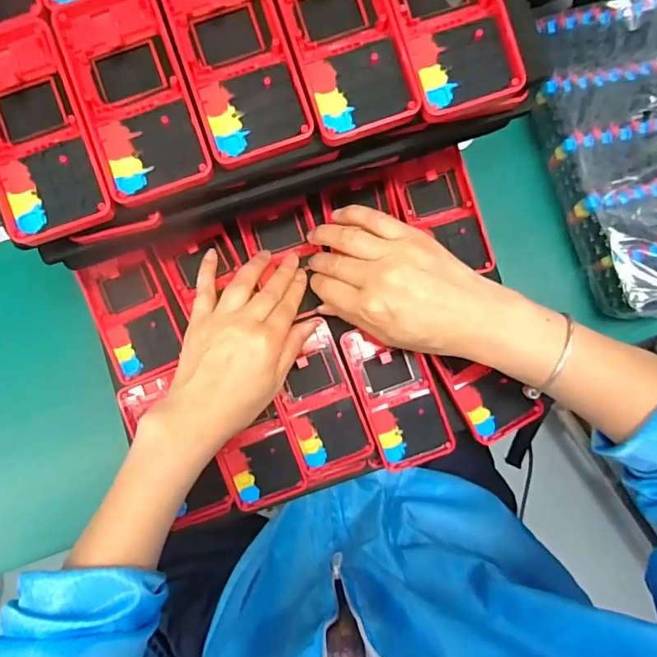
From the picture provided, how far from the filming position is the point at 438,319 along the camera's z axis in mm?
345

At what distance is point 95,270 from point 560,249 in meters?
0.429

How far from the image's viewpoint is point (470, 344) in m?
0.348

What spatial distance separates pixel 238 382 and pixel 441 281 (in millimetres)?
161

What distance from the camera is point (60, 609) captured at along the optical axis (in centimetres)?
29.4

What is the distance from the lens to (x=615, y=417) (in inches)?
13.43

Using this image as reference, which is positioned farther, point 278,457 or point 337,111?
point 278,457

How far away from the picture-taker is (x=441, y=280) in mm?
341

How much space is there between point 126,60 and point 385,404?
30.6 centimetres

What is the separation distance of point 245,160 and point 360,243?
0.099 metres

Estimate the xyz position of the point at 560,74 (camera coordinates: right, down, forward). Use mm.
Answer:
(203, -222, 444)

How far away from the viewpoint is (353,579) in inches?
16.08

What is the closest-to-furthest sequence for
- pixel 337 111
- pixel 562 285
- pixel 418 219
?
pixel 337 111, pixel 418 219, pixel 562 285

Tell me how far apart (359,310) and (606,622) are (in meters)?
0.247

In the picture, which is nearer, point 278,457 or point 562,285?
point 278,457

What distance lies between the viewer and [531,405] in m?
0.408

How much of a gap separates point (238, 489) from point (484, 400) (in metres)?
0.221

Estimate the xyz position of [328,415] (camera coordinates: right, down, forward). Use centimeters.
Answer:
(0.0, 7.4, 40.1)

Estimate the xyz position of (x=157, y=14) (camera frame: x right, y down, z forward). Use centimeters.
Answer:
(-10.2, -18.5, 29.0)

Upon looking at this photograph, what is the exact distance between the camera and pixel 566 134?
0.441m

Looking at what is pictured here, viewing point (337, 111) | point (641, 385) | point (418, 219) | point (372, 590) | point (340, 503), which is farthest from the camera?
point (340, 503)

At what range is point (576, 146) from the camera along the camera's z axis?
43.6 centimetres
